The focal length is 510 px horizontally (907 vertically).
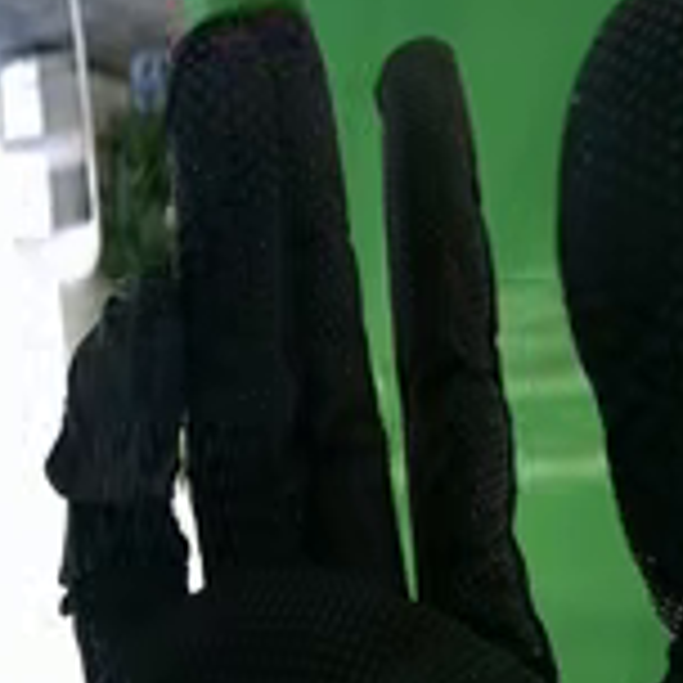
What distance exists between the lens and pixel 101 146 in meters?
2.578

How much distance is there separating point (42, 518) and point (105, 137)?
3.758 feet

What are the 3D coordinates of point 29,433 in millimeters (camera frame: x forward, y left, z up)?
(2446, 1565, -259)

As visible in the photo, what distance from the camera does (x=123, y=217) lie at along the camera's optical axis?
2.593 meters

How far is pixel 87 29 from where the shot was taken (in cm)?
236.3

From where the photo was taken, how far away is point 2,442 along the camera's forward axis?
8.161 feet

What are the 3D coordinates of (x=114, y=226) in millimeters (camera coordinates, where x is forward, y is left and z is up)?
(2586, 1187, 337)

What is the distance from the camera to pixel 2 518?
2.524m

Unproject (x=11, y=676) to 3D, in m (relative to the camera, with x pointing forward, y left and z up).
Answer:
(2.587, 1.761, -1.004)

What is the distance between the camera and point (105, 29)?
240.4 cm

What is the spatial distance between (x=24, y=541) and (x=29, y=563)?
0.069 metres

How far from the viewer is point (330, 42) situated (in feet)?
3.461

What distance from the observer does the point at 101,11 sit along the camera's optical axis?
226.8 centimetres

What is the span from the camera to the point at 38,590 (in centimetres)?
250.6
